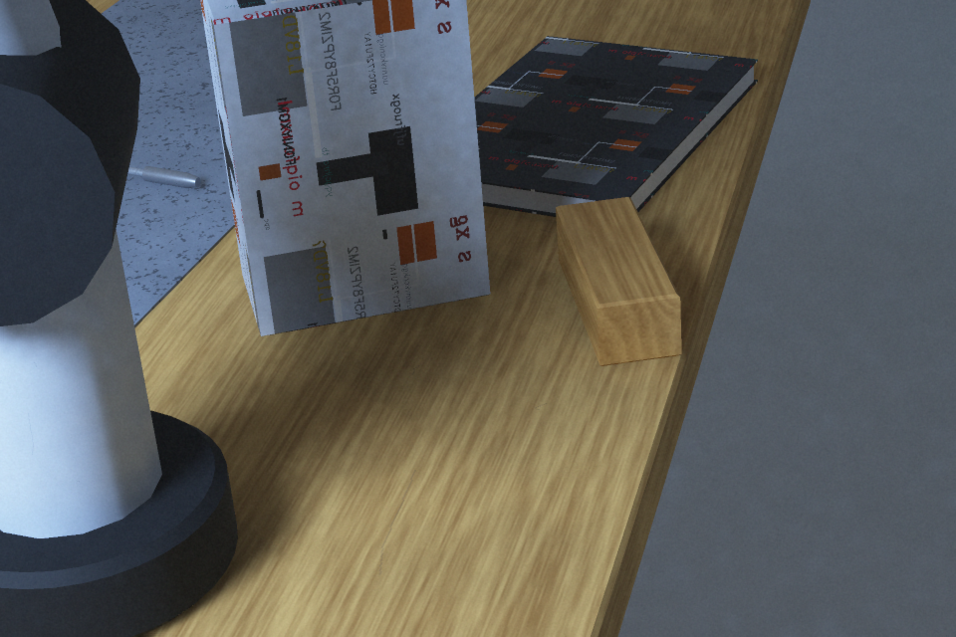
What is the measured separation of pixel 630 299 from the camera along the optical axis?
781 mm

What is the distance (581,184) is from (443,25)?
154 mm

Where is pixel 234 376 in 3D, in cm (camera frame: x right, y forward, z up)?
(-10.4, 80.9, -2.5)

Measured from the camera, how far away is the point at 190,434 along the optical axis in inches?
27.77

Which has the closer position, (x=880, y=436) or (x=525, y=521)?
(x=525, y=521)

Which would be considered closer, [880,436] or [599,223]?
[599,223]

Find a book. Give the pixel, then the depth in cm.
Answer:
(598, 120), 98.2 cm

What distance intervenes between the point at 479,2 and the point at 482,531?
562 millimetres

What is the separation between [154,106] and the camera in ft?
3.52

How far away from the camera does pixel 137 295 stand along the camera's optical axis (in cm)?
87.7

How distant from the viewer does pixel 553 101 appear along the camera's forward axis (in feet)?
3.31

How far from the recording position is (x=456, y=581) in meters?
0.67

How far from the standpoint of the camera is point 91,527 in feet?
2.15

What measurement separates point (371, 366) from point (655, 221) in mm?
176

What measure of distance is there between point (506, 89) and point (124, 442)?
17.03 inches

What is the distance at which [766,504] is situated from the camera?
2050 mm

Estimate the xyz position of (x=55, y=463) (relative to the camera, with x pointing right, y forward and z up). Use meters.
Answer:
(-0.142, 0.640, -0.049)

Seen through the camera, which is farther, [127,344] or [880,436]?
[880,436]
